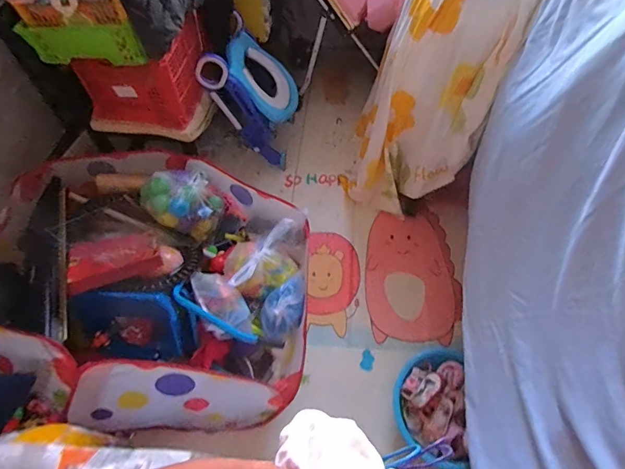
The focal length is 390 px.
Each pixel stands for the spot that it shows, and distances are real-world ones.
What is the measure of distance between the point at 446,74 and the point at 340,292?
951mm

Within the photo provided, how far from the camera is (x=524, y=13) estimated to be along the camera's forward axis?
1.107m

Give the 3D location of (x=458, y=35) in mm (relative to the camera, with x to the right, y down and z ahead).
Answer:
(480, -651, 1224)

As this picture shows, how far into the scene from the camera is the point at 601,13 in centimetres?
86.2

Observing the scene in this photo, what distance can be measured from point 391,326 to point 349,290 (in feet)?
0.769

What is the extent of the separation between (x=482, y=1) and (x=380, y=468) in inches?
51.29

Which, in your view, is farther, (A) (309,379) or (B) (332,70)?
(B) (332,70)

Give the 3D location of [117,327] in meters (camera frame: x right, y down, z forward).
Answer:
(-0.715, 0.339, 1.468)

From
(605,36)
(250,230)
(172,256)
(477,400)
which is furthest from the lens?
(250,230)

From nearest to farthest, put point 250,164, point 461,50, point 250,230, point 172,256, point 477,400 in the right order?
point 477,400 < point 461,50 < point 172,256 < point 250,230 < point 250,164

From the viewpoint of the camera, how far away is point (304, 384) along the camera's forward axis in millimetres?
1498

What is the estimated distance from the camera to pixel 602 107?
0.818m

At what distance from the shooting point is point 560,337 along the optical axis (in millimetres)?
884

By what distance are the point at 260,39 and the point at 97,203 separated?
106.1 cm

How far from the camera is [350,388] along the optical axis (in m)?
1.476

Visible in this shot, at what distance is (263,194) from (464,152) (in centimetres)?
81.9

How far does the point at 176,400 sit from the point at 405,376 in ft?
2.529

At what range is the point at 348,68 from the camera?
2.081 m

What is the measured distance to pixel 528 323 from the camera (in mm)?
987

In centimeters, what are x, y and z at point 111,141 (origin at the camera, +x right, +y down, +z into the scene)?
(-97.7, -45.9, 191.1)

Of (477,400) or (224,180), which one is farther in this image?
(224,180)

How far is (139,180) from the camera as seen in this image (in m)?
1.630
